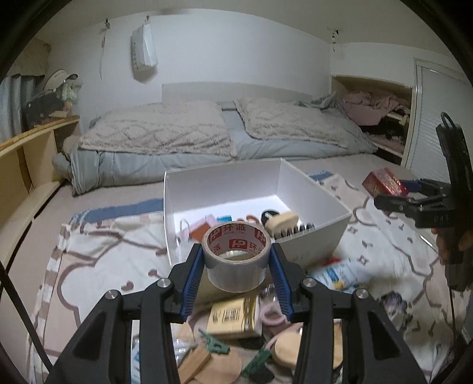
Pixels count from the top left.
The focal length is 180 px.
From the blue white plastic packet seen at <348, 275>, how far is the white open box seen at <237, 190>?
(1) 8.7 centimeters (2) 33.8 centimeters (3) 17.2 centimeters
2

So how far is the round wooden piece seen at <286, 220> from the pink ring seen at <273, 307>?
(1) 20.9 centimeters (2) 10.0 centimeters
1

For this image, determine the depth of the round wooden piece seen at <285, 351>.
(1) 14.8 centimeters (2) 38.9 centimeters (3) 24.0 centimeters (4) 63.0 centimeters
1

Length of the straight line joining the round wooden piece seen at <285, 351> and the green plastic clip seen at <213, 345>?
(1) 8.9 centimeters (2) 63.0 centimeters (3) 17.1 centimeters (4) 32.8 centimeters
1

